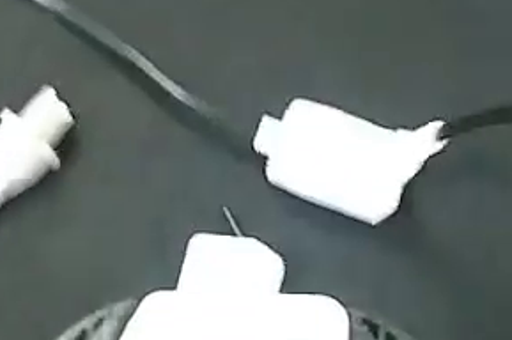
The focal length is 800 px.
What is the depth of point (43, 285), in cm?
28.4
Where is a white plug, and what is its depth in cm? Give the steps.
Position in the image: (335, 160)
Opposite edges: (254, 148), (415, 174)
Size in pixels = √((415 - 254)² + (174 - 148)²) = 163 px
True size ≈ 6.0 cm
Depth = focal length × true size / size in pixels = 800 × 6.0 / 163 = 29.4 cm
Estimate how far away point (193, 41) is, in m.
0.317
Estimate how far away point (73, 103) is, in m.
0.303
